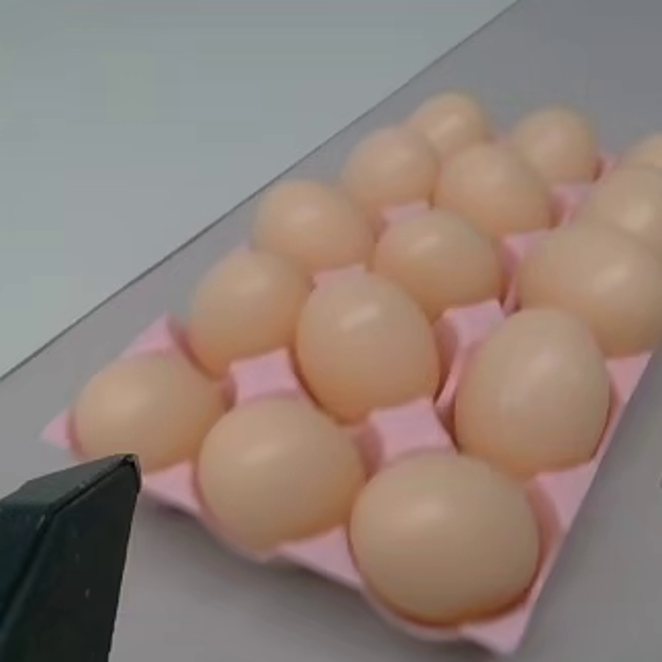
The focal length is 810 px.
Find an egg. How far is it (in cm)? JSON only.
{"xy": [442, 526], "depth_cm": 17.0}
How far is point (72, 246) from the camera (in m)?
0.337
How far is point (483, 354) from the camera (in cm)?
20.1
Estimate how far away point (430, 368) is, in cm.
21.7
